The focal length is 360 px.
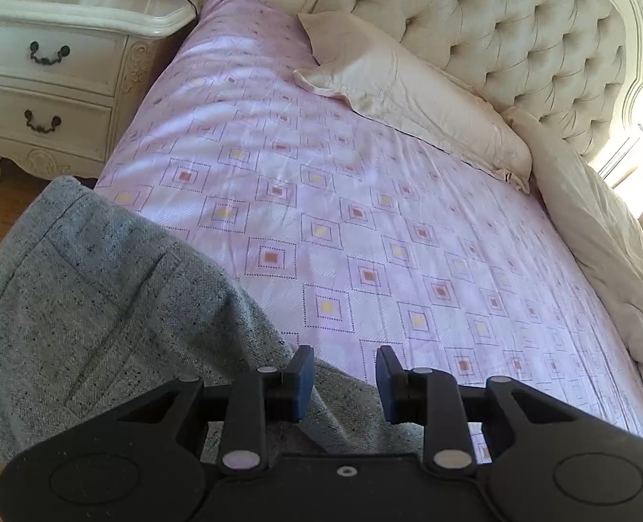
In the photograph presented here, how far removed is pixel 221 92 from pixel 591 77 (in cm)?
132.1

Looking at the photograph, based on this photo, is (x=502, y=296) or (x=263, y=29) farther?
(x=263, y=29)

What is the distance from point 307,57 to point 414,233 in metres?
0.525

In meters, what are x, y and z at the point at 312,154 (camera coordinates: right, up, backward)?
(-0.011, 0.118, -0.389)

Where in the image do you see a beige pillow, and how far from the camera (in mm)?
(407, 101), 624 mm

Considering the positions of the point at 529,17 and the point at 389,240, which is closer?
the point at 389,240

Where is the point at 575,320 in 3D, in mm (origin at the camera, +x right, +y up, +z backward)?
(404, -94, -468)

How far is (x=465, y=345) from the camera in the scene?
0.291 meters

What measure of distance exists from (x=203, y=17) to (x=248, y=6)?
130 mm

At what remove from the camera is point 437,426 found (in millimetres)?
69

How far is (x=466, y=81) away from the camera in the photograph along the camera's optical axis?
0.950m

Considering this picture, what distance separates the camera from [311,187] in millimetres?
342

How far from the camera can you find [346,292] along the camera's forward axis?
0.267m

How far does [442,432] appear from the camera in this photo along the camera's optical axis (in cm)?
6.6

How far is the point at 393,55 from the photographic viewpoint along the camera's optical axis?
59.9 cm

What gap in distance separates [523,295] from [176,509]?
0.467 meters

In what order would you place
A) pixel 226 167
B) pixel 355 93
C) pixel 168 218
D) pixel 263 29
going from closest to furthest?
pixel 168 218, pixel 226 167, pixel 355 93, pixel 263 29

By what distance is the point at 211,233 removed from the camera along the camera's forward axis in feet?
0.804
